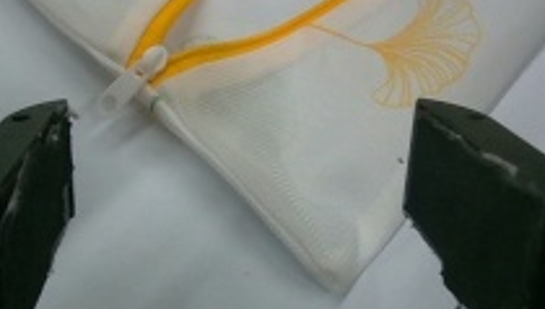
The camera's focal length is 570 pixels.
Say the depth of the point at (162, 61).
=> 0.178 m
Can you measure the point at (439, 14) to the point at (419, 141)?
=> 0.145 m
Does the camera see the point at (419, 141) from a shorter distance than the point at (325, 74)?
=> Yes
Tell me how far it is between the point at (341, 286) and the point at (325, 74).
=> 0.074 m
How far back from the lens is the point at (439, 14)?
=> 0.226 m
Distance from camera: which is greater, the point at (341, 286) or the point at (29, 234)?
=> The point at (341, 286)
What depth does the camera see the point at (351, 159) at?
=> 0.185 m
